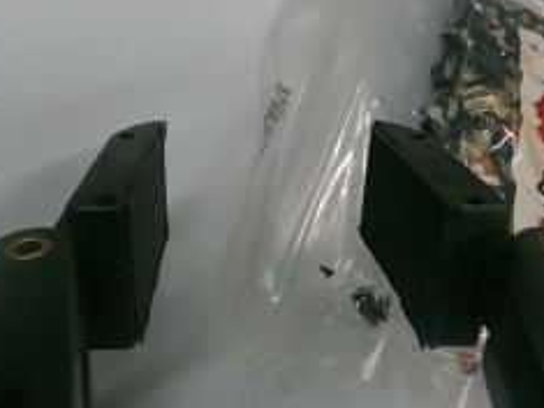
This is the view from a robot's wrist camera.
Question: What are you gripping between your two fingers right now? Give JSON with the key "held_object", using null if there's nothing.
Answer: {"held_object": null}

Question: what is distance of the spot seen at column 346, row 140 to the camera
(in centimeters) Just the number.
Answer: 13.0

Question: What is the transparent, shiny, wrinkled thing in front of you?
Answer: Clear plastic packaging

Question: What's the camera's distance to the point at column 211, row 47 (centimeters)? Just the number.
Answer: 14.3

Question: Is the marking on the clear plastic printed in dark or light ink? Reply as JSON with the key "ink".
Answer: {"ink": "dark"}

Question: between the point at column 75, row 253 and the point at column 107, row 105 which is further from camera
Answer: point at column 107, row 105

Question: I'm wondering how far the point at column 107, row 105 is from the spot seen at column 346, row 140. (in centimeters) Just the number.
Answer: 6.1

